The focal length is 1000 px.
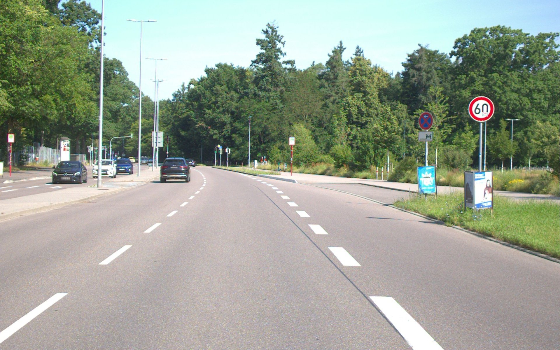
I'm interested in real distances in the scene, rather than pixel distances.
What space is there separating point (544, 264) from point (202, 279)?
5755 millimetres

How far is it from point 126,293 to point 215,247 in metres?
5.71

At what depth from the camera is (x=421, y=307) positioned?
10458mm

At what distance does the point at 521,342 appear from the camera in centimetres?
876

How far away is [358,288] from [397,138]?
67.9m

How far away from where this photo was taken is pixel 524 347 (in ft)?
27.6

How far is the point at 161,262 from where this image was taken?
14650 millimetres

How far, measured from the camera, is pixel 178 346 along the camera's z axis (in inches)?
320

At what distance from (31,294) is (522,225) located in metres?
11.7

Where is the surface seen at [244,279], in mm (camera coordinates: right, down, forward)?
(-423, 1345, 12517)

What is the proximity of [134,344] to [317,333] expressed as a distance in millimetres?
1644

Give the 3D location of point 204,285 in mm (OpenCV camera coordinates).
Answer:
(-881, 1354, 11918)

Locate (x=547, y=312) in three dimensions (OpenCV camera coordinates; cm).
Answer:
(278, 145, 1034)

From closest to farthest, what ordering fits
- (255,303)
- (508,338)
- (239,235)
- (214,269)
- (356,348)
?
(356,348) → (508,338) → (255,303) → (214,269) → (239,235)

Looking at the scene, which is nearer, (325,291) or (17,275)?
(325,291)

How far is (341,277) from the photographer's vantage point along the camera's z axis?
12744 mm

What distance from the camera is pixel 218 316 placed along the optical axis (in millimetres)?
9745

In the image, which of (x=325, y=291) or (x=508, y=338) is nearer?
(x=508, y=338)

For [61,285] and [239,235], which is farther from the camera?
[239,235]

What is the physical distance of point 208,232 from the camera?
20.3 m

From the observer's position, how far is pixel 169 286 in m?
11.9

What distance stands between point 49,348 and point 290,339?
201cm

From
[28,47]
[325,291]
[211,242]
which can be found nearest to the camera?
[325,291]
